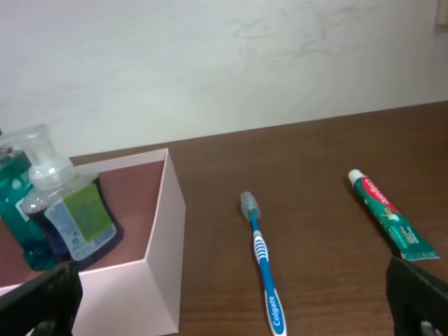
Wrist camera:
From the camera's view, which way should the gripper move to get away from the toothpaste tube: left or right? Return JSON.
Answer:
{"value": "left"}
Gripper shoves the toothpaste tube sideways, camera view: which way does it go, right or left? Return JSON.
Answer:
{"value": "right"}
